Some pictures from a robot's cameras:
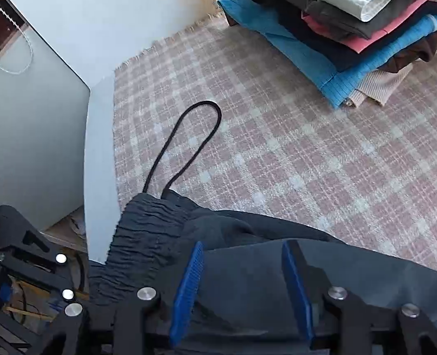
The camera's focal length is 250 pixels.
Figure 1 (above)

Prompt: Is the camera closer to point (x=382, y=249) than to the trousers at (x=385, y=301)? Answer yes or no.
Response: no

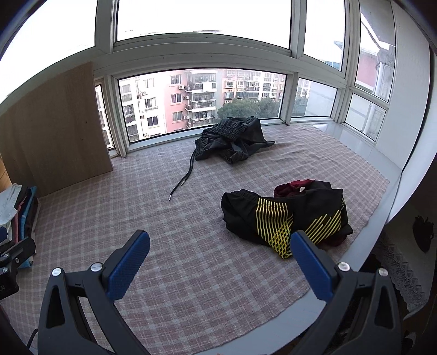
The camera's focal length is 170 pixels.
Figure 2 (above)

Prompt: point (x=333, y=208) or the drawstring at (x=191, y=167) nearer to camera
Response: point (x=333, y=208)

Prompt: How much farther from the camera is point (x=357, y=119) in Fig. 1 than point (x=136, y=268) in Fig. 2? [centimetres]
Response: 15.1 cm

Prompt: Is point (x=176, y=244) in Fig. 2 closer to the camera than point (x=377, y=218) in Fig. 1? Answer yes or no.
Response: no

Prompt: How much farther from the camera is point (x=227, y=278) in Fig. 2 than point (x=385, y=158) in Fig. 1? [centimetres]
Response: 8.5 cm

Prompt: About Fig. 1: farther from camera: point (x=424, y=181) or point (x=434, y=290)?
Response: point (x=424, y=181)

